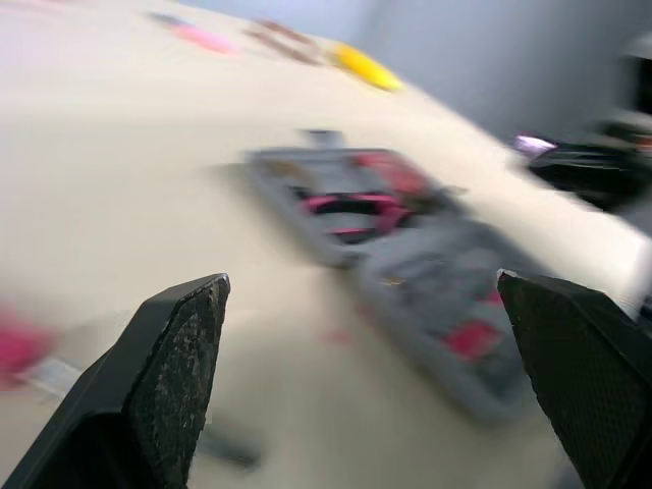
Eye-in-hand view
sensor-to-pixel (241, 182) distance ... 0.256 meters
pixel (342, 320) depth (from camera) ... 0.205 meters
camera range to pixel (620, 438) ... 0.061 meters
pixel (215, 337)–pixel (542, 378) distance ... 0.073 meters
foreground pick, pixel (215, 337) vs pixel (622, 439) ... pixel (622, 439)
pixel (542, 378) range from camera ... 0.083 meters
